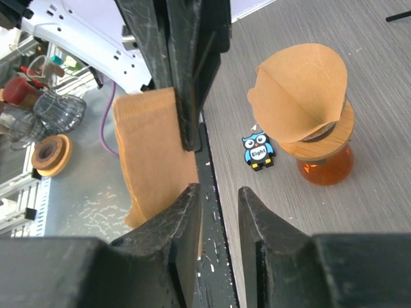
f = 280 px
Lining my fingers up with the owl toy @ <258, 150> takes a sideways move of 2.5 inches right.
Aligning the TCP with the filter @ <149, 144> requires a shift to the left.
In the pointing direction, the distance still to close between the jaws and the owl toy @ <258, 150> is 10.0 inches.
